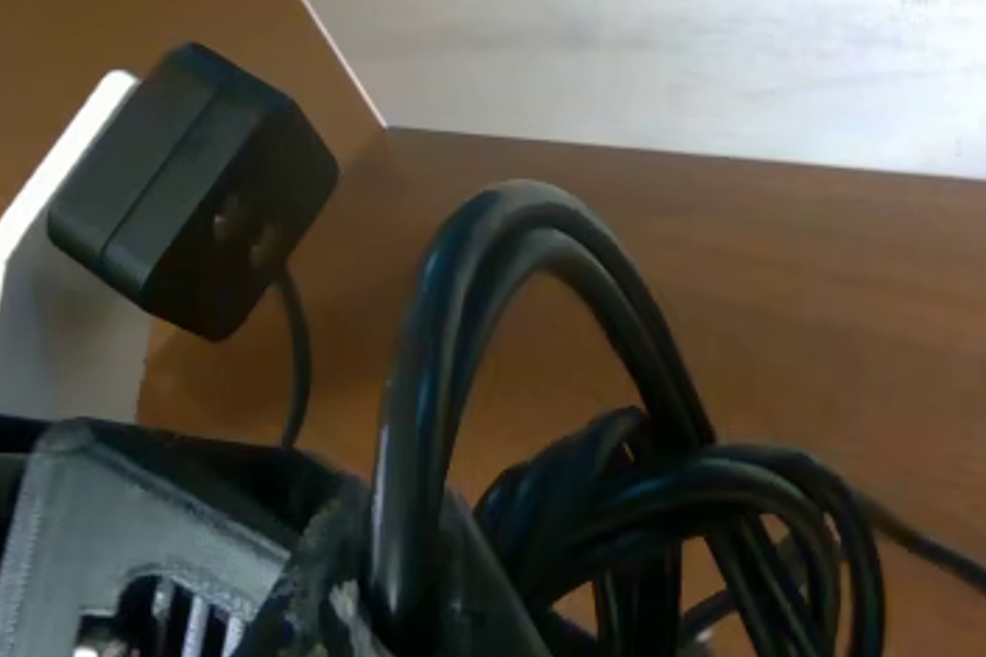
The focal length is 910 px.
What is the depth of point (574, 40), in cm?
82.3
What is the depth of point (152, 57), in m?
1.00
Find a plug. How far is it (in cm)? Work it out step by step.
Pixel: (188, 199)
Opposite edges: (123, 295), (273, 89)
Apparent span = √((273 − 123)² + (295 − 89)²) = 255 px
Real span ≈ 4.2 cm
Distance from the camera = focal length × real span ÷ apparent span = 910 × 4.2 ÷ 255 = 15.0 cm
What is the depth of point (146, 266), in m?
0.15
